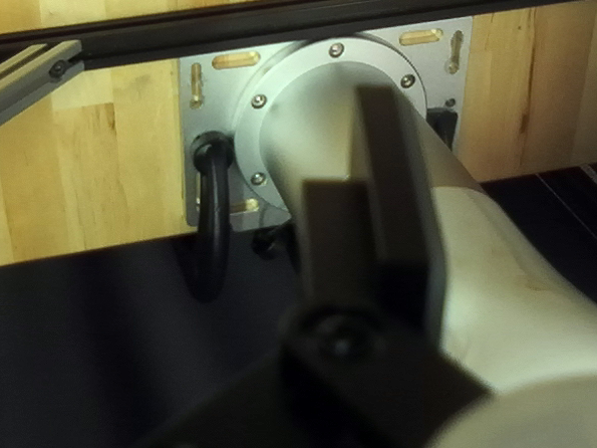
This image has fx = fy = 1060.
Query: Give the depth of the surface at (452,400) relative to the camera. Give it in centimetres.
Result: 9.5
Query: camera distance: the surface at (593,322) less than the surface at (497,16)?
Result: Yes
Query: Looking at this photo, would you say the surface at (589,355) is nearer to the camera than the surface at (66,29)?
Result: Yes
Query: How far is the surface at (510,308) from me, looking through this camera (centimetres)?
Result: 43.1
Query: What's the distance to the surface at (275,45) from the camera position (centimetres)?
Result: 61.7
Query: distance from the surface at (66,29) to the surface at (593,322) (centimetres)?
Result: 32.5
Query: Please compute the straight-line distance between the surface at (589,355) and the surface at (452,400). Give it in centimetres.
Result: 34.2
